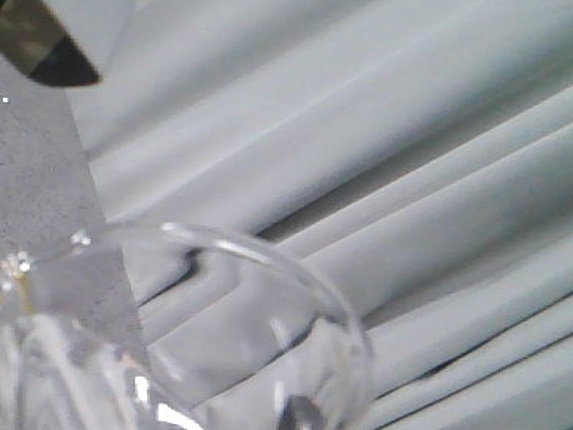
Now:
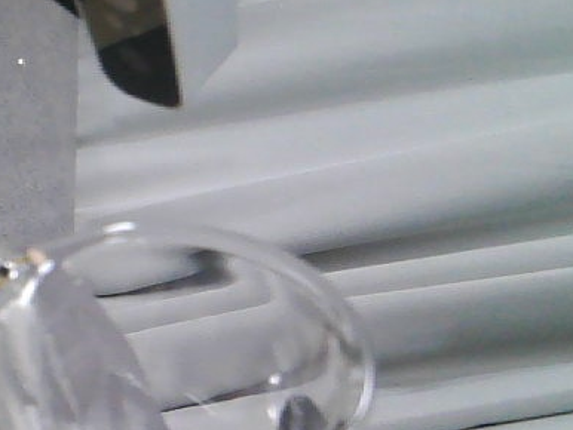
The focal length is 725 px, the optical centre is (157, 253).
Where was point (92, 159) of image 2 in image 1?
[106, 167]
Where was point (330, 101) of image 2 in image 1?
[313, 29]
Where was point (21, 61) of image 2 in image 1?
[6, 99]
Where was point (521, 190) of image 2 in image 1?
[533, 46]
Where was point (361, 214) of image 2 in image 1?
[380, 127]
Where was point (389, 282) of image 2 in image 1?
[429, 184]
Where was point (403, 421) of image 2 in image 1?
[488, 315]
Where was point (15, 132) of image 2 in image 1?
[22, 167]
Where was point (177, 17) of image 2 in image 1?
out of view
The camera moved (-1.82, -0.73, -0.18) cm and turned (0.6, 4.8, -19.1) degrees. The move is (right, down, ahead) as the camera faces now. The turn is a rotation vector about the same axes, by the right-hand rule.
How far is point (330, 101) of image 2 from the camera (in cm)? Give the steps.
Match in image 1: (313, 29)
Lens distortion: small
With the camera's turn undone = (313, 29) rotated by (-0.6, -4.8, 19.1) degrees = (313, 93)
Disparity in x = 313 - 330 = -17 px
Pixels from centre = 313 - 157 = 156 px
Depth = (focal length * move right - pixels from centre * move ahead) / disparity = (725 * (-1.82) - 156 * (-0.18)) / (-17) = (-1319.5 - (-28.08)) / (-17) = -1291.42 / (-17) = 76.0 cm
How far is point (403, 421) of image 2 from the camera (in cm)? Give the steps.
Match in image 1: (488, 315)
Lens distortion: small
With the camera's turn undone = (488, 315) rotated by (-0.6, -4.8, 19.1) degrees = (381, 412)
Disparity in x = 381 - 403 = -22 px
Pixels from centre = 381 - 157 = 224 px
Depth = (focal length * move right - pixels from centre * move ahead) / disparity = (725 * (-1.82) - 224 * (-0.18)) / (-22) = (-1319.5 - (-40.32)) / (-22) = -1279.18 / (-22) = 58.1 cm
